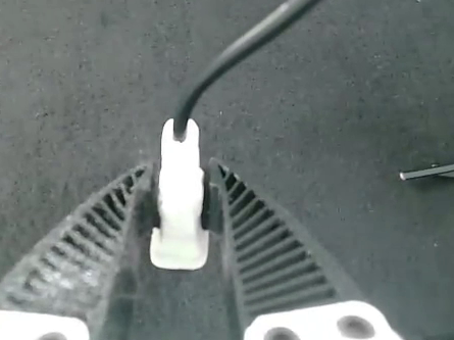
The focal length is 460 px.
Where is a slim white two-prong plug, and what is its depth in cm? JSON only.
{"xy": [181, 211], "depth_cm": 12.5}
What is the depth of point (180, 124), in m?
0.127
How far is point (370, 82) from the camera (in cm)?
21.6
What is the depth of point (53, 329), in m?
0.075
